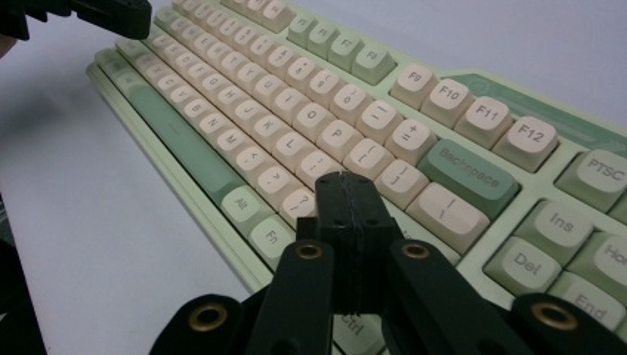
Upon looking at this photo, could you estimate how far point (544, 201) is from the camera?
0.12m

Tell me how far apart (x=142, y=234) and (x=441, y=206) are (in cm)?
16.0

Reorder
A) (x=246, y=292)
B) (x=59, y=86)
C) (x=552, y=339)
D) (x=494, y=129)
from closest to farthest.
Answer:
1. (x=552, y=339)
2. (x=494, y=129)
3. (x=246, y=292)
4. (x=59, y=86)

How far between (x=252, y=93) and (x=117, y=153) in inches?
4.37

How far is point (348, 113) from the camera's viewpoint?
0.16 m

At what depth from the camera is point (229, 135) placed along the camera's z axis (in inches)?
6.78

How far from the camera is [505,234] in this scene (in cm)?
12.0

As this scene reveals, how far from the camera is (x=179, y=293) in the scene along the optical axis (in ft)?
0.53

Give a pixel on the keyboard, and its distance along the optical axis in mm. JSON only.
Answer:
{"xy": [296, 82], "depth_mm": 181}

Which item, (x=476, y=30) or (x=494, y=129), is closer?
(x=494, y=129)

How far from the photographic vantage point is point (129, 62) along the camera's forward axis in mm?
239

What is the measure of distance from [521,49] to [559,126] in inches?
3.73

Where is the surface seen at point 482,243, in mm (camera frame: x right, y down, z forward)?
(64, 25, 121)

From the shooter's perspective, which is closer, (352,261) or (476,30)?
(352,261)

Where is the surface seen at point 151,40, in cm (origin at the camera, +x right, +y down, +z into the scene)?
(-12.1, -10.3, 24.0)

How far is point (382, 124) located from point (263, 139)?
60 millimetres

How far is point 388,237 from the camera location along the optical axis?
71mm

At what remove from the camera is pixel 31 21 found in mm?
374
